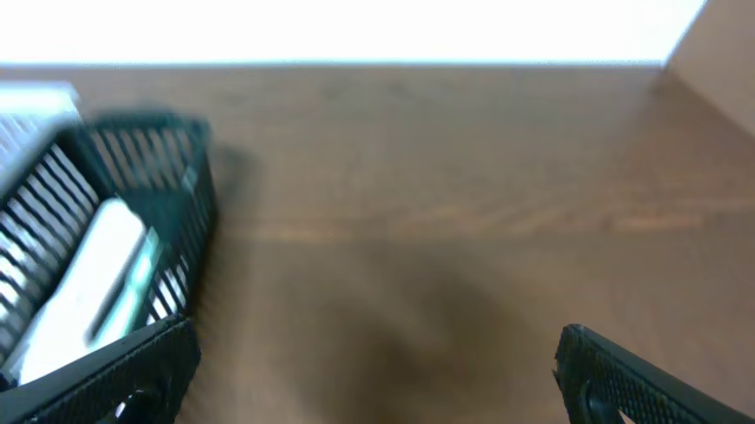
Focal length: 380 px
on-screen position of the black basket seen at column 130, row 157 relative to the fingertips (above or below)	above
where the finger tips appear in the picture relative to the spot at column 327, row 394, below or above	above
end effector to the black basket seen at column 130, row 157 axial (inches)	10.2
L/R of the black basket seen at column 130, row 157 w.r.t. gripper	left
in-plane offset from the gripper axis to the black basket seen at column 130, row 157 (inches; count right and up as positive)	[-8.7, -1.1]
